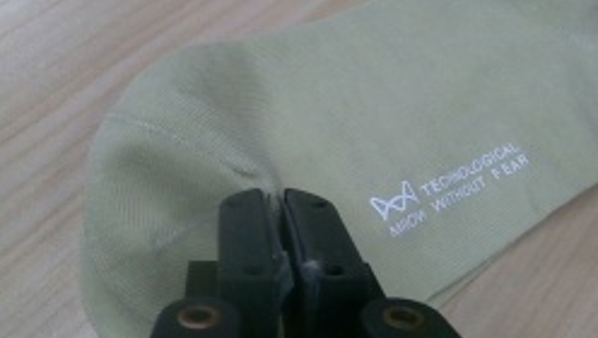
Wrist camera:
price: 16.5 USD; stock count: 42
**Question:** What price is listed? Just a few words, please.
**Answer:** 16.5 USD

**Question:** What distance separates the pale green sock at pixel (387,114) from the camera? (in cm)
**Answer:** 13.4 cm.

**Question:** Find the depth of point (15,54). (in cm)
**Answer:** 13.8 cm.

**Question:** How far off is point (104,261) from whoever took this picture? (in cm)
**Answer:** 9.4 cm.

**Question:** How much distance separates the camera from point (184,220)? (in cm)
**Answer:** 10.3 cm.

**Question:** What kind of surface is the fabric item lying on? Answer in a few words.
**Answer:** A wood-grain surface

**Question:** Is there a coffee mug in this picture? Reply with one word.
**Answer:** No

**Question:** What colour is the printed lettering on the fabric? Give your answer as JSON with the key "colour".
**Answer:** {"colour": "white"}

